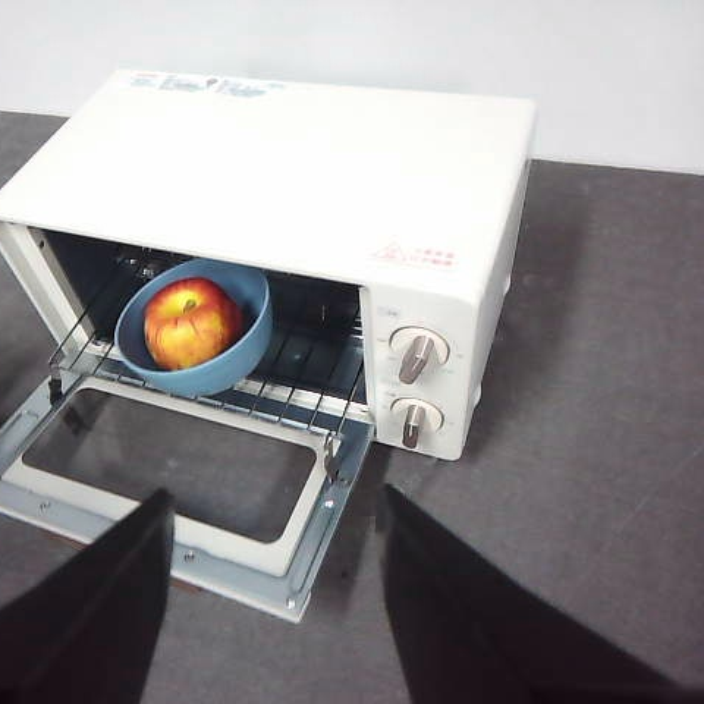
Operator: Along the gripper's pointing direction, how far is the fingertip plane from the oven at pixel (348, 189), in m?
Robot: 0.340 m
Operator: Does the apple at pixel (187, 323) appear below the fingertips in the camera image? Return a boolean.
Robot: false
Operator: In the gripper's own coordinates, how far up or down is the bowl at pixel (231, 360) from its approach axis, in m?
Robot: down 0.094 m
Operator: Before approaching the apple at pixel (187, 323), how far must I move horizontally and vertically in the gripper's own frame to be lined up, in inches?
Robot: left 2.3 in, then down 3.0 in
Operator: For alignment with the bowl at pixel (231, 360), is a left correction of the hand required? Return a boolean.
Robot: true
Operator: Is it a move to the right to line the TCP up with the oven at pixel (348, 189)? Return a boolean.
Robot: true
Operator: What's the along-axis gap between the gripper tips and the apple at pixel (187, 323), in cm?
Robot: 33.2 cm
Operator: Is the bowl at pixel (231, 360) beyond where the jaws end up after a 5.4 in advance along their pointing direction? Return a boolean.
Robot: true
